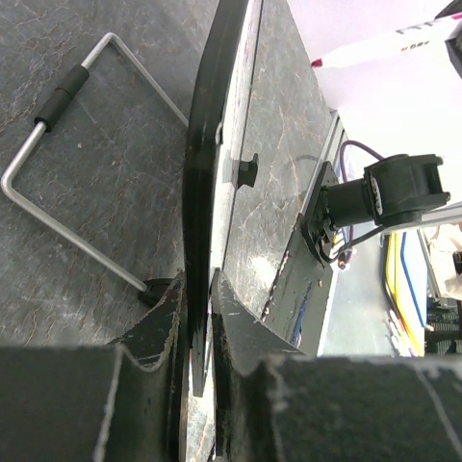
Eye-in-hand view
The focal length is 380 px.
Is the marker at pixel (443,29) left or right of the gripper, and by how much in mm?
114 millimetres to the right.
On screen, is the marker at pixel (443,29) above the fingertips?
Yes.
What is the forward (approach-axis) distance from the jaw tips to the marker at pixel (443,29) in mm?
Around 104 millimetres.
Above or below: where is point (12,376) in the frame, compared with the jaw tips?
Below.
